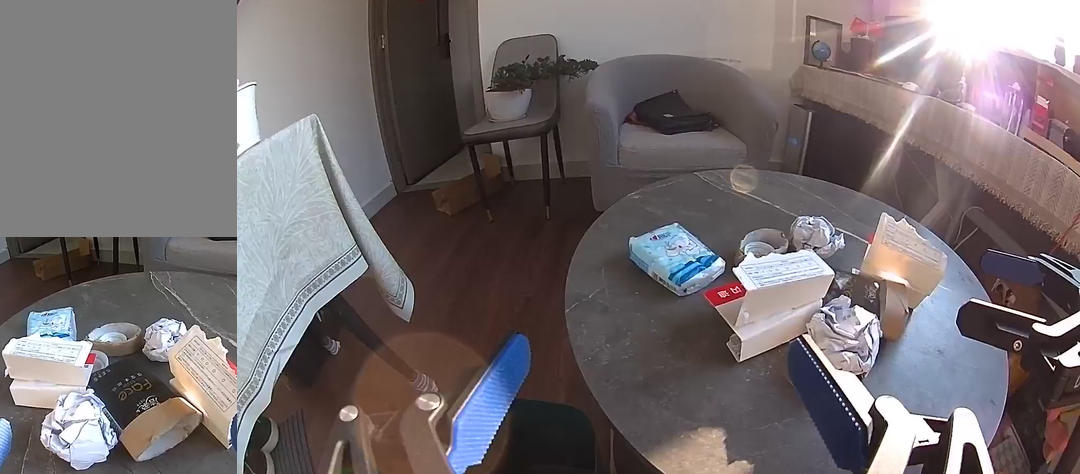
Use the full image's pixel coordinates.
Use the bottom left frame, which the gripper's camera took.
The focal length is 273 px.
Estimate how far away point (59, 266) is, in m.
1.815
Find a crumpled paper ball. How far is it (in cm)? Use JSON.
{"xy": [79, 429], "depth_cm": 18.0}
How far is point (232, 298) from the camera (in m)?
0.377
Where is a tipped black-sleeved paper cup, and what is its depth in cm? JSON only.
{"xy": [148, 414], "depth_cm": 18.5}
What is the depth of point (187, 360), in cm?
18.8
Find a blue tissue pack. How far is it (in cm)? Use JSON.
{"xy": [51, 323], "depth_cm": 31.9}
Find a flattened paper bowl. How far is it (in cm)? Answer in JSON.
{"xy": [115, 338], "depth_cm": 30.3}
